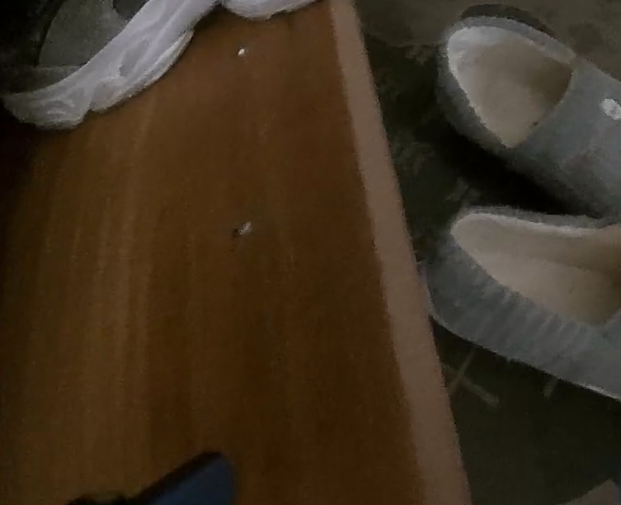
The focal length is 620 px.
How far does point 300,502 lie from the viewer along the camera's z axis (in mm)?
148

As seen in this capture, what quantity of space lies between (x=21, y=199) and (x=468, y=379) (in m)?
0.294

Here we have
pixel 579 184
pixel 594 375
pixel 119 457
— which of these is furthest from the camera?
pixel 579 184

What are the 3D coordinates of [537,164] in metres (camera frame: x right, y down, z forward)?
(0.158, -0.065, 0.413)

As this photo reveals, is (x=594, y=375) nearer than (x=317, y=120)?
No

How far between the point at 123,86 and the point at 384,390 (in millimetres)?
195

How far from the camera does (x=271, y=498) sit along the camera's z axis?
153mm

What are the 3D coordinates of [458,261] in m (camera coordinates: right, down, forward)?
(0.088, 0.005, 0.357)

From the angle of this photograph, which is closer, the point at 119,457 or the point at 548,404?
the point at 119,457

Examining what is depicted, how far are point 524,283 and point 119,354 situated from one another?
0.238 meters

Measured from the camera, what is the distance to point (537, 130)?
0.406 meters

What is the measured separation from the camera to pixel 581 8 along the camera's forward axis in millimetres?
634

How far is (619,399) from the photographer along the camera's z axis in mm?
351

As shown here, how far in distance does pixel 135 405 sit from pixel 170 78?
15.4 cm

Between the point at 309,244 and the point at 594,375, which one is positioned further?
the point at 594,375

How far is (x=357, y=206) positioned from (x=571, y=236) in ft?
0.752

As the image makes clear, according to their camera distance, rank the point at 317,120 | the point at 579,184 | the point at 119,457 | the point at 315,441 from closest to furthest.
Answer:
the point at 315,441 < the point at 119,457 < the point at 317,120 < the point at 579,184

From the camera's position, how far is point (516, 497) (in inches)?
13.37

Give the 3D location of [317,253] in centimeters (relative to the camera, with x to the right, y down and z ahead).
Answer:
(0.2, 0.0, 18.3)

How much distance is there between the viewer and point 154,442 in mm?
181

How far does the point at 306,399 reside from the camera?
161 mm

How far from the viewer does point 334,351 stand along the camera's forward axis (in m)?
0.165

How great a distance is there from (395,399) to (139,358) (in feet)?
0.309
